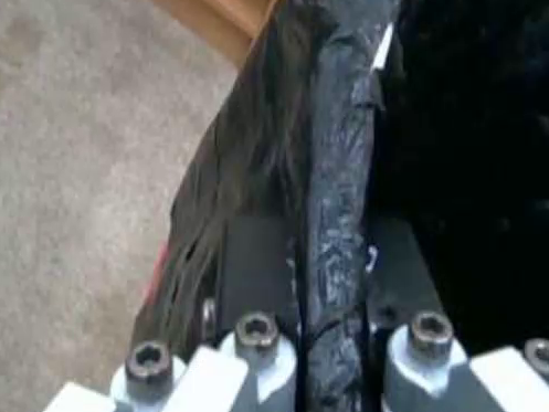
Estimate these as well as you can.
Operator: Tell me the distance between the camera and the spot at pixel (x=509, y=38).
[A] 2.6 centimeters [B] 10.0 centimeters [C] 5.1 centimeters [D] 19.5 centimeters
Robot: D
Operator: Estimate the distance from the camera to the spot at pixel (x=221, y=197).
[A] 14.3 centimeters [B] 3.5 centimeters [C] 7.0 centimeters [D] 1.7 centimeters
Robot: A
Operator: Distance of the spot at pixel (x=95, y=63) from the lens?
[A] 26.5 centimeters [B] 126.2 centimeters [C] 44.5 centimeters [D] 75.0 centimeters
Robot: D
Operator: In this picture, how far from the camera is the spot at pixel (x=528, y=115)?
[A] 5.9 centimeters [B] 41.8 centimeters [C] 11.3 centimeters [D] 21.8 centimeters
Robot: D
